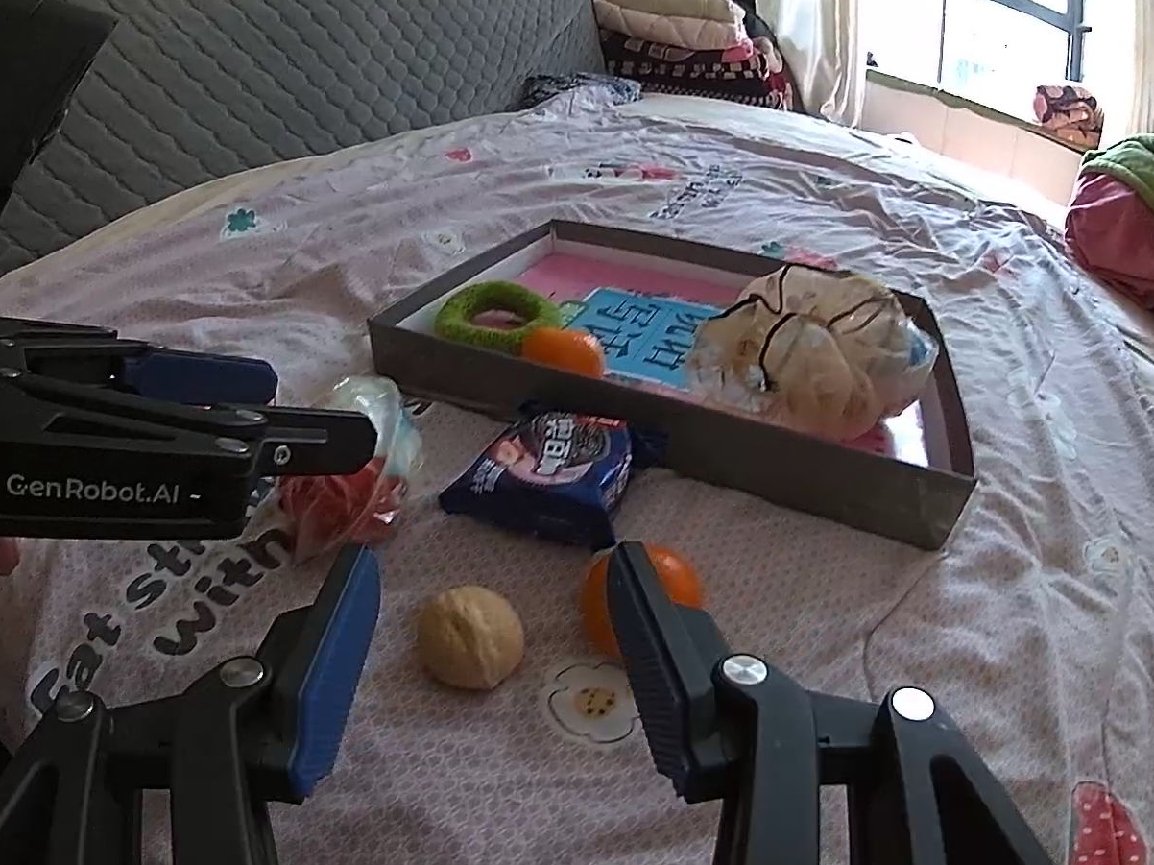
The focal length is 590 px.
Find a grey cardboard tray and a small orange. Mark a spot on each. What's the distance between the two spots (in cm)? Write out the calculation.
Grey cardboard tray: at (911, 503), depth: about 19.3 cm
Small orange: at (575, 351), depth: about 27.4 cm
Offset in the image plane: about 14.6 cm
Depth offset = 27.4 - 19.3 = 8.1 cm
Straight-line distance = sqrt(offset in the image plane^2 + depth offset^2) = sqrt(14.6^2 + 8.1^2) = 16.7 cm
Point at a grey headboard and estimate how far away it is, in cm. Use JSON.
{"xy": [292, 13], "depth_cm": 76.5}
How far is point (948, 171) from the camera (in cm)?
98.9
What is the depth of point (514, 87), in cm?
131.8
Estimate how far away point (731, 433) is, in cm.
22.5
